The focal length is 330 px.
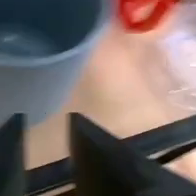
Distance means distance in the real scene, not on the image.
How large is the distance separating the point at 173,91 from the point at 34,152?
0.19 m

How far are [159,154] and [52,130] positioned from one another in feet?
0.62

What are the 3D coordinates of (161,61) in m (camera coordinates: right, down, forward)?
(0.079, -0.048, 0.449)

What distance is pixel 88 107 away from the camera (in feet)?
1.28

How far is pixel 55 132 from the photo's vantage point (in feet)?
1.20

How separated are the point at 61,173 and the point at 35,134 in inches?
7.62

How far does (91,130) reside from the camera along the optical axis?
0.09m

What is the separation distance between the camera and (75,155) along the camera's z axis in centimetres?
9.3

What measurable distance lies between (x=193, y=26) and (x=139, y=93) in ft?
0.48

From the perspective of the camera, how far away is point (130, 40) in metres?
0.45

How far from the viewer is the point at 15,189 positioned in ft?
0.22

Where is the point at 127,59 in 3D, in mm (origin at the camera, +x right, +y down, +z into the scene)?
(36, -50, 435)

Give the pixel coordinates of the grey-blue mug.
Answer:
(14, 9)

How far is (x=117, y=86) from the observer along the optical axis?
1.355ft

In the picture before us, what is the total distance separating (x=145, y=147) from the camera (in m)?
0.19
